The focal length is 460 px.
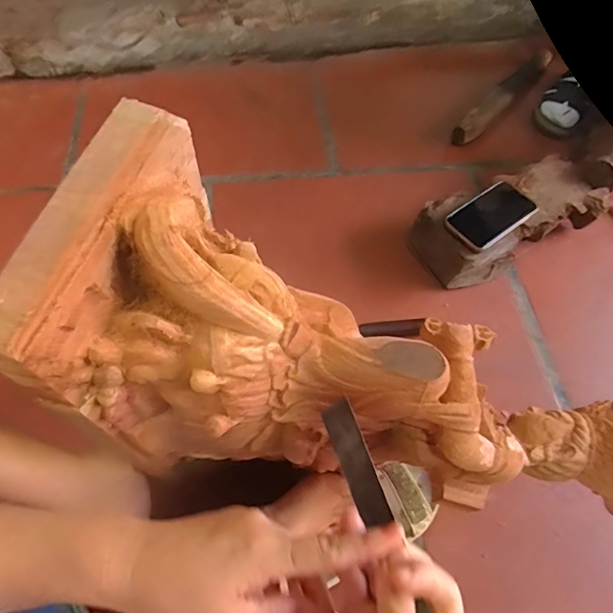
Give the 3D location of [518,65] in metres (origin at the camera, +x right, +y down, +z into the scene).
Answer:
(0.476, -0.541, 1.030)

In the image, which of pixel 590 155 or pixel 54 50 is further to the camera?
pixel 54 50

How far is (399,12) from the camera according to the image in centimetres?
103.1

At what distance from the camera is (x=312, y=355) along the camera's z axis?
360 millimetres

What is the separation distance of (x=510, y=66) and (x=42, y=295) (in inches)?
43.76

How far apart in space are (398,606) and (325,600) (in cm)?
6.5

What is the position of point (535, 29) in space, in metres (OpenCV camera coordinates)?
(0.528, -0.639, 1.061)

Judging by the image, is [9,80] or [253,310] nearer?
[253,310]

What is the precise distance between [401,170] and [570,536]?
0.649 metres

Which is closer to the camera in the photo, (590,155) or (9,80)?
(590,155)

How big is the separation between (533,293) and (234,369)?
62.9cm

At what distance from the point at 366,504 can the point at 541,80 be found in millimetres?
1086

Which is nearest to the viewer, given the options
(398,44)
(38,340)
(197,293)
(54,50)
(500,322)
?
(38,340)

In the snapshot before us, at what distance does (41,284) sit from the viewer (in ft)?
0.874

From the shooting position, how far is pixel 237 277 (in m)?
0.340

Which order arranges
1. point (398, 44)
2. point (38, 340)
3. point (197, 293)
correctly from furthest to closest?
point (398, 44) > point (197, 293) > point (38, 340)

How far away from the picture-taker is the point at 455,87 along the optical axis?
1.004 m

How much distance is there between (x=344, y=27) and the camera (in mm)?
1031

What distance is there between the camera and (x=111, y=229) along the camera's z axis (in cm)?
29.9

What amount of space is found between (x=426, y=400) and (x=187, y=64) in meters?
0.988

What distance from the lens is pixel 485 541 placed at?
0.565m

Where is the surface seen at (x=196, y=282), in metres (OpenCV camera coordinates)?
(-0.072, -0.015, 0.299)

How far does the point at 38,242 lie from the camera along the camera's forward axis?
278 millimetres
